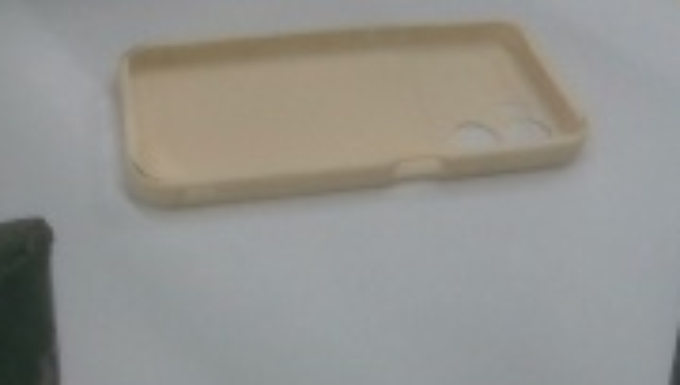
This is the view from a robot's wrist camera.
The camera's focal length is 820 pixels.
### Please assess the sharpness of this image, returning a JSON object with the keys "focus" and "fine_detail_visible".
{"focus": "blurry", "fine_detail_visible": false}

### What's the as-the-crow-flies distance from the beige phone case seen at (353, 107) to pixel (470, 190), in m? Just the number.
0.057

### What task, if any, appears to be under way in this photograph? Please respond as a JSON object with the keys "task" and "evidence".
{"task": "unclear", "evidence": "An object lies on a pale surface and nothing is visibly grasping it; no specific task can be confirmed."}

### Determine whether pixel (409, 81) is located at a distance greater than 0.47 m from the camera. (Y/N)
N

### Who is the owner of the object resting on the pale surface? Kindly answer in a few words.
The photograph cannot show this.

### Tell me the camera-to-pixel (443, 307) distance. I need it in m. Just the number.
0.253

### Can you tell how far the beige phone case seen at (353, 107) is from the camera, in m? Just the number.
0.315

